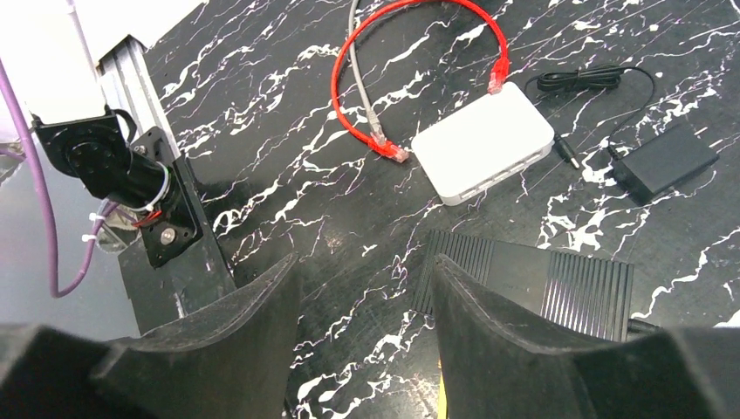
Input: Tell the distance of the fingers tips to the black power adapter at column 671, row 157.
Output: Looks like 25.1 cm.
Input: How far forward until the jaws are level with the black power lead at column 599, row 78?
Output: The black power lead at column 599, row 78: 19.9 cm.
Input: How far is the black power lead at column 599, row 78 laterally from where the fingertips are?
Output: I'd say 20.0 cm right.
